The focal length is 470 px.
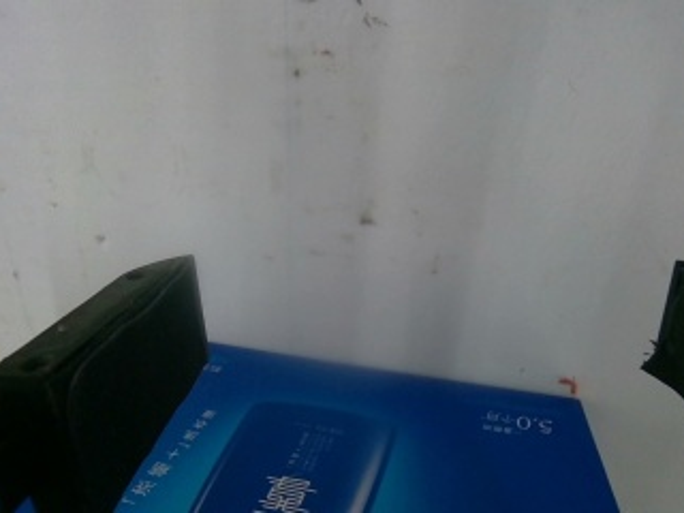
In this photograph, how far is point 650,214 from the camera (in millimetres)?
199

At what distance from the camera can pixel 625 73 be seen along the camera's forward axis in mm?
185

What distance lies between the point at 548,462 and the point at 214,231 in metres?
0.195

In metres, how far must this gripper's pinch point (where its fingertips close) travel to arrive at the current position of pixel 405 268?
0.123

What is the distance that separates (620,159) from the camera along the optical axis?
7.69 inches

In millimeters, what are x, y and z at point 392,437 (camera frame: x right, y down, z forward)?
(22, 79, 201)

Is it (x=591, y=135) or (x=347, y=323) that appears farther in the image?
(x=347, y=323)

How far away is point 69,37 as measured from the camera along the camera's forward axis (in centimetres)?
23.9

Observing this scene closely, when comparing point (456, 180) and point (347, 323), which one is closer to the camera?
point (456, 180)

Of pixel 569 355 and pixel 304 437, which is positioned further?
pixel 569 355

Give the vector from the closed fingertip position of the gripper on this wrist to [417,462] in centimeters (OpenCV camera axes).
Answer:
(1.1, 7.7, 7.5)

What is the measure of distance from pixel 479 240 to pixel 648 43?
0.354 ft

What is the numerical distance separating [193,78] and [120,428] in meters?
0.199

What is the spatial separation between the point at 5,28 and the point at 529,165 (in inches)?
10.46

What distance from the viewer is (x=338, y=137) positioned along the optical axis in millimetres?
223

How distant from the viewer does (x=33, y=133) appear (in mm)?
261

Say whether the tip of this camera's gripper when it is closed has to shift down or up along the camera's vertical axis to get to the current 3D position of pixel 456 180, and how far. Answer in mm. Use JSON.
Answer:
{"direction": "up", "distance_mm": 43}

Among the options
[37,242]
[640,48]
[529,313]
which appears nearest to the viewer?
[640,48]

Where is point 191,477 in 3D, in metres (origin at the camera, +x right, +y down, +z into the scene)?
(-0.055, 0.082, 0.177)

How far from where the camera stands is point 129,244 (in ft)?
0.884

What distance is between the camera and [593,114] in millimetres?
193

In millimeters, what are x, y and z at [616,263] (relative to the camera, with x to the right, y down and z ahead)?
(131, 4, 209)

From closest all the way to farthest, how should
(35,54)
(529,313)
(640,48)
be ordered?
(640,48) < (529,313) < (35,54)

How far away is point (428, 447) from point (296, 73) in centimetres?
17.8

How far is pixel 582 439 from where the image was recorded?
0.203 m

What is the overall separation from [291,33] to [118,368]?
0.609ft

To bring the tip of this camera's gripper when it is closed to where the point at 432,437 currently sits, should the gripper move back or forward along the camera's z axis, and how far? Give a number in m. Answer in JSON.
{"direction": "forward", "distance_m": 0.089}
